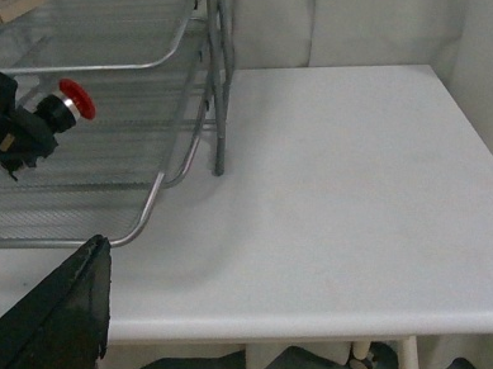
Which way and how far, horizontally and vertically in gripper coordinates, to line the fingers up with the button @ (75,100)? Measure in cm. left 16 cm, down 12 cm
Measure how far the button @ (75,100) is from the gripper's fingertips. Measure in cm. ~35 cm
